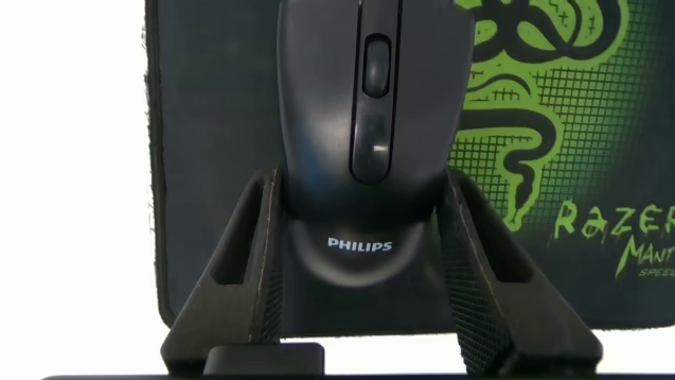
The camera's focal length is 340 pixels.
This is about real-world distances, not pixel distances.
what is distance between the point at <403, 99> and the point at <67, 352> Answer: approx 17.7cm
Locate a green emblem and estimate the distance from the camera (centimeters). Answer: <529, 85>, 14.8cm
Estimate the camera's range to the point at <255, 62>. Answer: Estimated at 13.2cm.
Please report the distance between the lens and the black mouse. Answer: It's roughly 9.1cm from the lens.
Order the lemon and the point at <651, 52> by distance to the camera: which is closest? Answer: I can't see the lemon here.
